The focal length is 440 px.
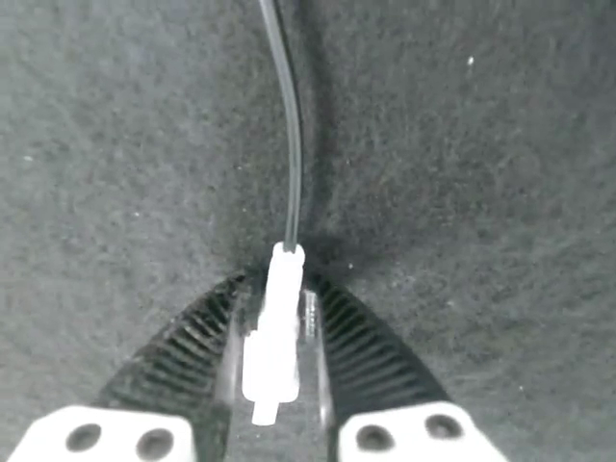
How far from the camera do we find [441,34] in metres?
0.089

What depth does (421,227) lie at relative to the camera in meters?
0.110

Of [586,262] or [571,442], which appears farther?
[571,442]

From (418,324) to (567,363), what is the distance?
4.7 centimetres

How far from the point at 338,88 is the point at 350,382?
0.062m

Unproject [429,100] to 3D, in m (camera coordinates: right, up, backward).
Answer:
(0.028, 0.027, -0.096)

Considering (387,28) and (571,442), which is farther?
(571,442)

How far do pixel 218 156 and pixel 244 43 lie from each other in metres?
0.026

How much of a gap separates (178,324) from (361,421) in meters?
0.047

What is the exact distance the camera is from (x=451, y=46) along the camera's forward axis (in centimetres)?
9.0

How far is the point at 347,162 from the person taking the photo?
0.339 ft

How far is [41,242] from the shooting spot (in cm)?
11.9

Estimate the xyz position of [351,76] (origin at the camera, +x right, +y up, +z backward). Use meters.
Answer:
(0.011, 0.032, -0.094)

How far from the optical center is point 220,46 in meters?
0.093

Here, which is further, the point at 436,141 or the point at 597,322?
the point at 597,322

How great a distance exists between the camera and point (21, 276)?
125mm

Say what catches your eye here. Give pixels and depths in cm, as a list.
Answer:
- white plug (272, 347): 11.7 cm

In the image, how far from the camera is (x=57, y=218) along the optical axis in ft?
0.377
